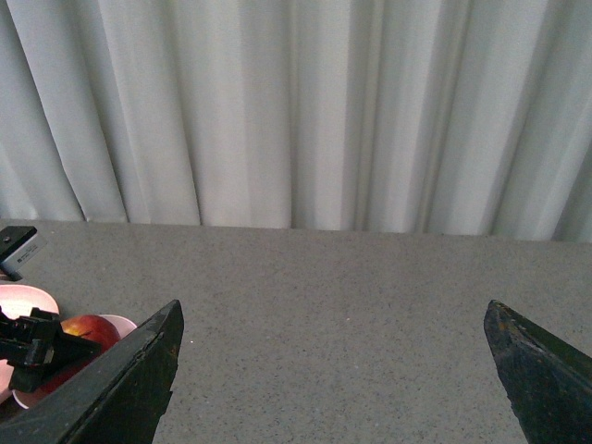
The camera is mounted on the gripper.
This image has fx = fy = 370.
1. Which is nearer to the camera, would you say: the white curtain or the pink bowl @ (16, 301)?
pink bowl
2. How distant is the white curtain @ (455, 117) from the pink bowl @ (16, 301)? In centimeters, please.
73.4
